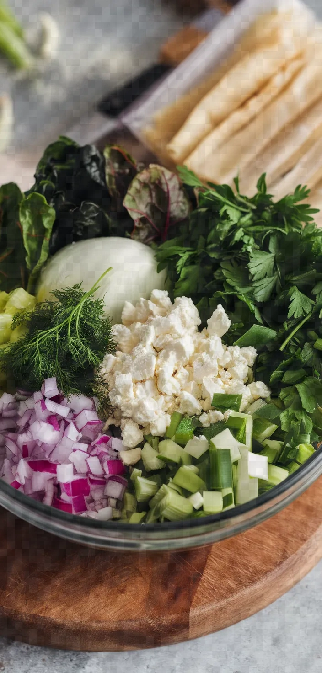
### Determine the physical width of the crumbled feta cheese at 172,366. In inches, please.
3.5

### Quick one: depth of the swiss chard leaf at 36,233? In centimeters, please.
56.9

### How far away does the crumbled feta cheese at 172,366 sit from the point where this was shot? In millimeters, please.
481

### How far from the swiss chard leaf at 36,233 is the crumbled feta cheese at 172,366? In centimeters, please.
15.9

